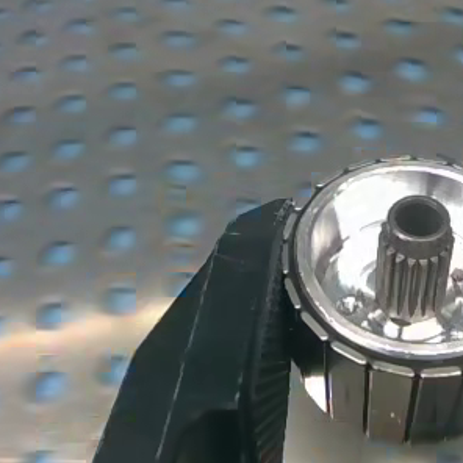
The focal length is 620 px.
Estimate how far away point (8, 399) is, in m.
0.135
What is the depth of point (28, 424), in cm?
13.1
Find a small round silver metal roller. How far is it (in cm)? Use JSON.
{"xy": [418, 268], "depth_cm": 7.5}
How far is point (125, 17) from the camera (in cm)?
20.1
